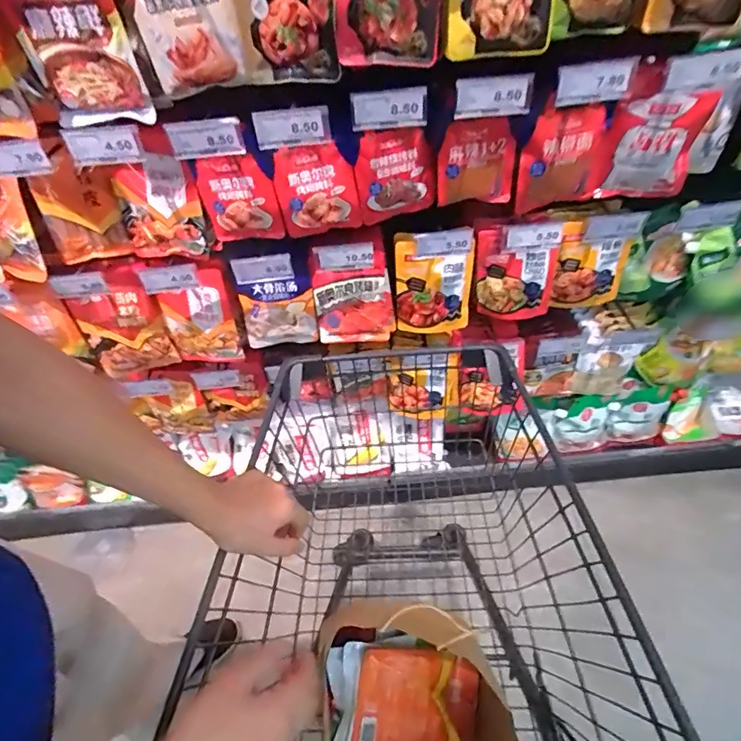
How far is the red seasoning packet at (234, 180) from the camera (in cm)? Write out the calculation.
Opposite edges: (216, 119), (255, 238)
Physical size: about 20.4 cm
Size in the image = sqrt((255 - 216)^2 + (238 - 119)^2) = 125 px
Focal length: about 460 px
Depth = focal length * physical size / size in the image = 460 * 20.4 / 125 = 75.1 cm
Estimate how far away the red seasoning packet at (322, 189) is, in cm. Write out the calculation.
Opposite edges: (308, 145), (323, 233)
Physical size: about 14.4 cm
Size in the image = sqrt((323 - 308)^2 + (233 - 145)^2) = 89 px
Depth = focal length * physical size / size in the image = 460 * 14.4 / 89 = 74.4 cm
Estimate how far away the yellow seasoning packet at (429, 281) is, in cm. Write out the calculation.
Opposite edges: (433, 231), (432, 334)
Physical size: about 19.7 cm
Size in the image = sqrt((433 - 432)^2 + (334 - 231)^2) = 103 px
Depth = focal length * physical size / size in the image = 460 * 19.7 / 103 = 88.0 cm
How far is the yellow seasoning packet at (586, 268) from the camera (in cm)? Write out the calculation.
Opposite edges: (595, 217), (577, 307)
Physical size: about 18.1 cm
Size in the image = sqrt((595 - 577)^2 + (307 - 217)^2) = 92 px
Depth = focal length * physical size / size in the image = 460 * 18.1 / 92 = 90.5 cm
